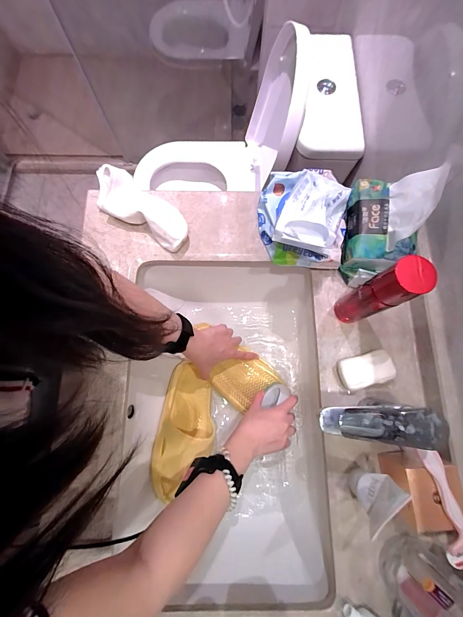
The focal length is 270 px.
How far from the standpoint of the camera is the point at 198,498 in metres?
0.33

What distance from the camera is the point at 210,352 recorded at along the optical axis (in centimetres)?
47.8

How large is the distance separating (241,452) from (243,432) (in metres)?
0.03

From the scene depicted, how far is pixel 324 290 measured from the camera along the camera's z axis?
470mm

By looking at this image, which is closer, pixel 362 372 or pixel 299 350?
pixel 362 372

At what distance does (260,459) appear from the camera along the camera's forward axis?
55.1 centimetres

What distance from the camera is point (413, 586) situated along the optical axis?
35.6 cm

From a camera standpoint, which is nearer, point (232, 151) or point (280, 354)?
point (280, 354)

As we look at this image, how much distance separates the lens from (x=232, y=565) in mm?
444

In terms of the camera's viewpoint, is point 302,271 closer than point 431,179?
No

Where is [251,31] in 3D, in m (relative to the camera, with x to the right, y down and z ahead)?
(0.092, -1.274, 1.242)

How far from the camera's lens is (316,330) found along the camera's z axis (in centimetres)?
45.2

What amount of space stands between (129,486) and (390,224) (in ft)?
1.95

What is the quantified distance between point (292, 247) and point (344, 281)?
0.12 metres

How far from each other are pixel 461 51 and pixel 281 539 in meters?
1.10

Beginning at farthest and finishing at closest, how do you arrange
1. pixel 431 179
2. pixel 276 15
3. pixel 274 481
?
pixel 276 15 → pixel 274 481 → pixel 431 179

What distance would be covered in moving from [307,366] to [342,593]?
0.34m

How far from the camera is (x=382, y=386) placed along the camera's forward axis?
1.436 feet

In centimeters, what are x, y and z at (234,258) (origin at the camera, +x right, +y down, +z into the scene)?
(0.5, -9.0, 48.5)

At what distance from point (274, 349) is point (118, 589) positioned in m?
0.45

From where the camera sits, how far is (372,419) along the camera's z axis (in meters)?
0.29

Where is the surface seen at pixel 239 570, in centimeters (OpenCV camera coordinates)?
(1.3, 42.5, 43.8)

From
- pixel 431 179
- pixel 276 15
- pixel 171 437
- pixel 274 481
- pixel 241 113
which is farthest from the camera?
pixel 241 113
